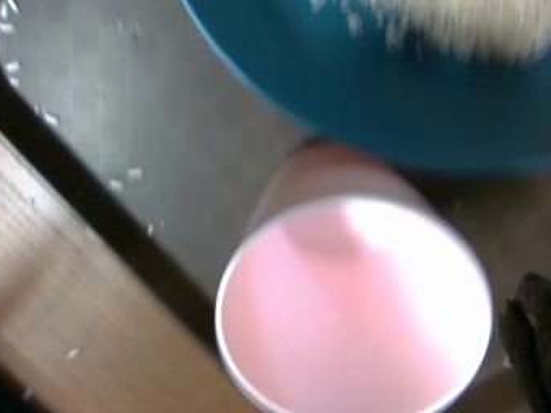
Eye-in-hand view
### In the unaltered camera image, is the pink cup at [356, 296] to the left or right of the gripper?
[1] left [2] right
[2]

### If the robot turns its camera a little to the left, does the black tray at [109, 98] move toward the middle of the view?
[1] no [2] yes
[2]

